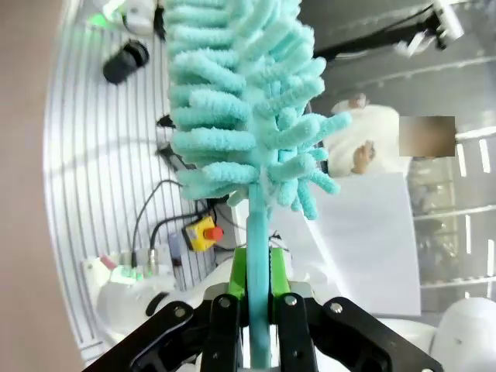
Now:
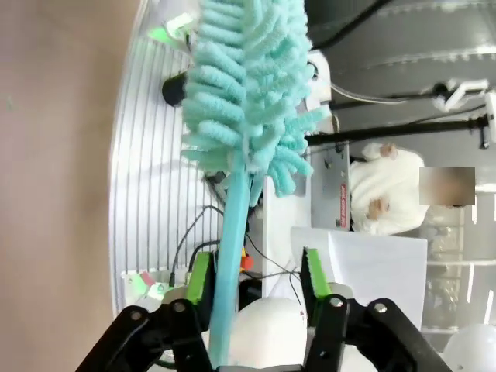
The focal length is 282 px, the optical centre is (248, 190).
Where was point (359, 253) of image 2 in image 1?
[331, 204]
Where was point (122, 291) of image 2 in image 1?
[83, 278]
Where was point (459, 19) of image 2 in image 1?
out of view
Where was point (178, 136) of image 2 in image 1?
[123, 113]
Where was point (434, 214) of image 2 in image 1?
[418, 167]
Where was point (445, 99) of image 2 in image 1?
[406, 44]
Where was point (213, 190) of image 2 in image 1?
[169, 163]
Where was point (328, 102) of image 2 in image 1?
hidden
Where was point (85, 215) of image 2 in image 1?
[21, 194]
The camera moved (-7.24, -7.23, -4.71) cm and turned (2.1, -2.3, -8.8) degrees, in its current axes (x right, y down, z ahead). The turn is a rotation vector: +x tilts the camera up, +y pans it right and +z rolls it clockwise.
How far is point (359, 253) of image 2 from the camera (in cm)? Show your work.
In image 1: (331, 204)
Lens distortion: too large to triangulate
Depth ≈ 63.6 cm
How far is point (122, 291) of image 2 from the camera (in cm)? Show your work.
In image 1: (83, 278)
Lens distortion: too large to triangulate
Depth ≈ 55.6 cm
